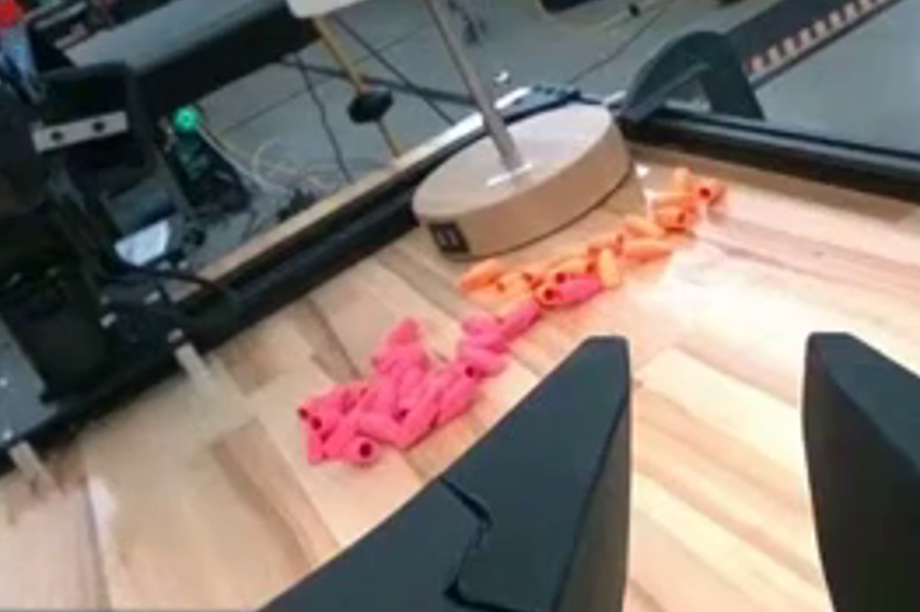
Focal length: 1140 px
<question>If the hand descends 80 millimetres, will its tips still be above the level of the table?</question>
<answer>Yep.</answer>
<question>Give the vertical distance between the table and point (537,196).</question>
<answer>Around 22 millimetres.</answer>
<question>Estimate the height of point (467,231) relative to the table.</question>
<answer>Around 18 millimetres.</answer>
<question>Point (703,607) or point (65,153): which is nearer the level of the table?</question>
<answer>Point (703,607).</answer>
